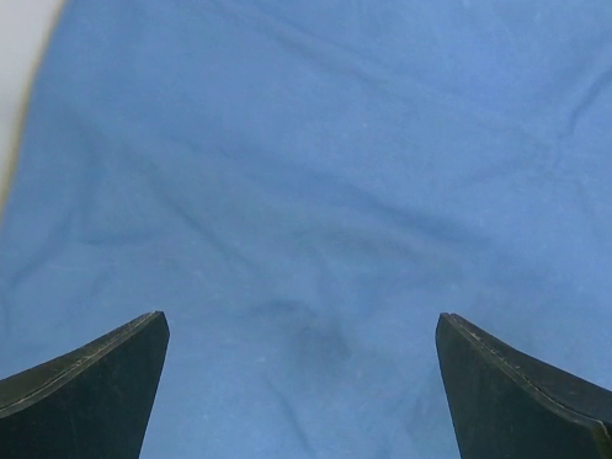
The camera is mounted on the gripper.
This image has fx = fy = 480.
The forward distance from the fingertips along the tool axis to the cloth near (302, 160) is 0.135 m.
